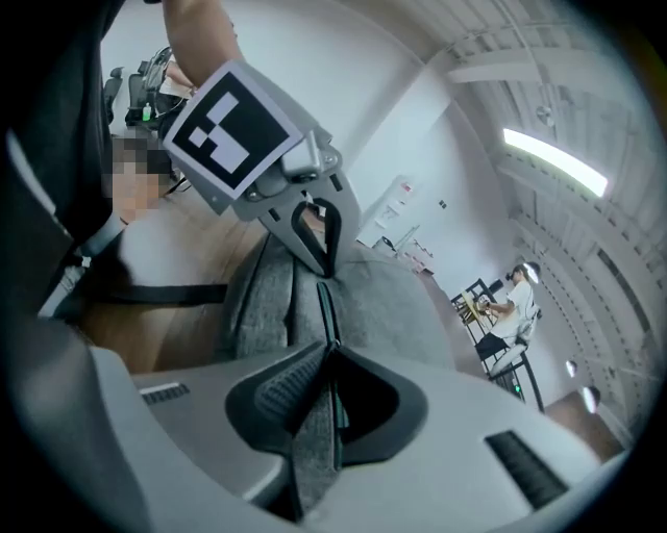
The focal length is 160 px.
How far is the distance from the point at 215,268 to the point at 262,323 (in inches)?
5.65

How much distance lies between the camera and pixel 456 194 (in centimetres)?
225.8

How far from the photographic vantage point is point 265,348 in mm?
117

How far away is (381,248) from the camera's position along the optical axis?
2.489 m

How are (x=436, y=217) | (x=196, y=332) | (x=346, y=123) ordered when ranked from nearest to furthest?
(x=196, y=332) → (x=346, y=123) → (x=436, y=217)

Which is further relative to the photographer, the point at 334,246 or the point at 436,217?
the point at 436,217

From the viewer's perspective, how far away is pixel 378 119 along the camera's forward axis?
1506 millimetres

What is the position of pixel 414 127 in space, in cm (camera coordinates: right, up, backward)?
(98.0, 167.1, -144.8)

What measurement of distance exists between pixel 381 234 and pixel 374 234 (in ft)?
0.389

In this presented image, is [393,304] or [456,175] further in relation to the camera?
[456,175]

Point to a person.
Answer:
(511, 303)

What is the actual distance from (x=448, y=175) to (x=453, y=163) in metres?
0.213

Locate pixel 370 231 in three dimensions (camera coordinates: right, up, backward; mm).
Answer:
(569, 506, -2404)

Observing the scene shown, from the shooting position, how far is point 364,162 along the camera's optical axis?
73.92 inches

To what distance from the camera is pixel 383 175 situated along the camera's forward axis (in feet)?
6.602

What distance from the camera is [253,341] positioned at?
10.9 centimetres

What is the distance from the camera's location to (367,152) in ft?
5.878

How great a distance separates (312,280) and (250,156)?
124 millimetres
